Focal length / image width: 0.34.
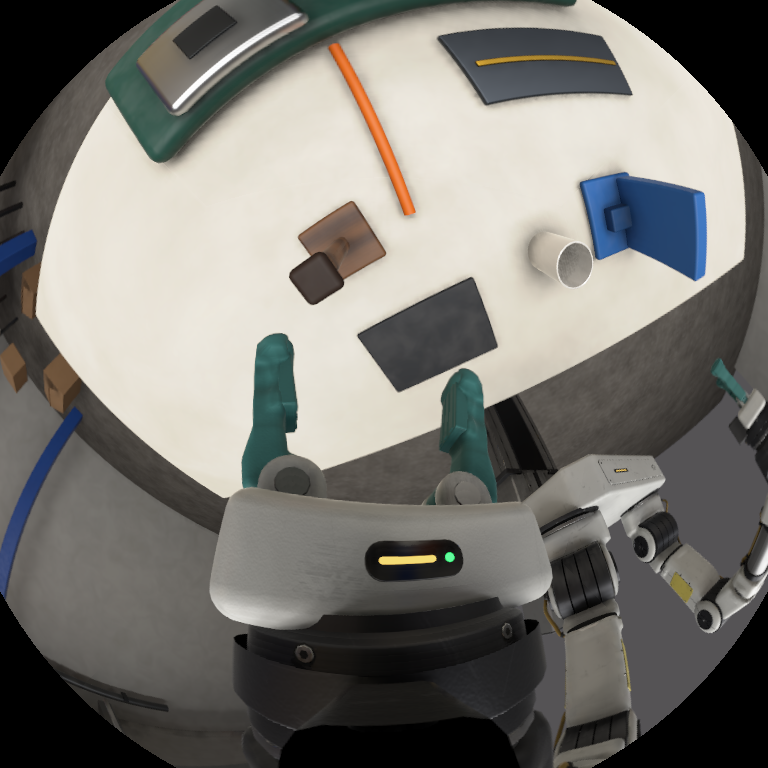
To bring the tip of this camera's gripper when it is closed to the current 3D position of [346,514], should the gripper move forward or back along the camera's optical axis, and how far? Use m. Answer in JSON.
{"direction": "back", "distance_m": 0.078}

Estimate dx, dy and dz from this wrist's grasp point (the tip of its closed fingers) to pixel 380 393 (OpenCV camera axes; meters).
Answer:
(-0.001, 0.025, 0.366)

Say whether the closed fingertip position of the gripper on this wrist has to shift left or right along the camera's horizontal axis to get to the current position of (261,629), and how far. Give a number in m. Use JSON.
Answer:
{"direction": "left", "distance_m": 0.016}

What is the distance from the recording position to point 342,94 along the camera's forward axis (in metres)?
0.180

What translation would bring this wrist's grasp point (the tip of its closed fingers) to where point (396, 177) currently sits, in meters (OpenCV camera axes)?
(0.020, -0.244, 0.128)

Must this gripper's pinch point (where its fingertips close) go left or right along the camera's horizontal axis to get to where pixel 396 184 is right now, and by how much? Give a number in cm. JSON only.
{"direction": "right", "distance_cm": 2.1}

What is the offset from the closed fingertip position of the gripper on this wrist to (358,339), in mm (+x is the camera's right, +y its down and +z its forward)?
(-36, -64, 292)

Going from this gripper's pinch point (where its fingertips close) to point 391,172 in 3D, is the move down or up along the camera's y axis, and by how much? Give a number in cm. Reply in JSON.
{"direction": "up", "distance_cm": 24.9}

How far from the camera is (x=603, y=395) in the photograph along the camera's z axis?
172.4 cm

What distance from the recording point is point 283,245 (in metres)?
0.312

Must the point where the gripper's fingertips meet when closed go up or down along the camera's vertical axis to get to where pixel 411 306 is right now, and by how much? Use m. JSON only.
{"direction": "up", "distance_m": 0.107}

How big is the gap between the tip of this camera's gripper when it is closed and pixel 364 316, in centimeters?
28.5

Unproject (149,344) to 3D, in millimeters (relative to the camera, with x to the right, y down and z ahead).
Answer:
(-485, -82, 387)

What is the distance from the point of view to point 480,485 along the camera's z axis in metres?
0.075

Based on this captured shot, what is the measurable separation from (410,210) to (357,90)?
18.3cm

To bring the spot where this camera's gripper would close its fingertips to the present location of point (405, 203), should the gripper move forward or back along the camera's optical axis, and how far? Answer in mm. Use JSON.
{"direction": "forward", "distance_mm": 150}

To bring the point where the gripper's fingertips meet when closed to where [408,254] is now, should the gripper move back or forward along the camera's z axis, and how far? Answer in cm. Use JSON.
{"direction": "forward", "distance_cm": 20.8}

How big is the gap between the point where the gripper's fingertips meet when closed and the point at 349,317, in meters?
0.287
